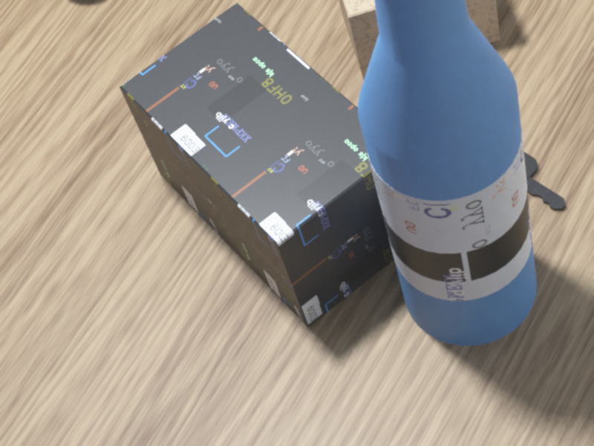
the box at pixel column 266, row 160 range from camera (metres) ... 0.61
the point at column 343, row 273 camera depth (metres) ... 0.63
range delta the point at column 353, row 119 minus the point at column 363, row 106 (metres) ... 0.09
Euclidean the box at pixel column 266, row 160–the point at column 353, row 119 (metres) ... 0.04
nearer to lens (the point at column 206, row 122 / the point at column 93, row 161) ... point at column 206, row 122
Distance (the point at column 103, row 3, the point at column 343, row 273) (metres) ... 0.25
the point at column 103, row 3 range from camera (metres) ... 0.78
the point at column 151, row 230 z-depth (metres) ... 0.69
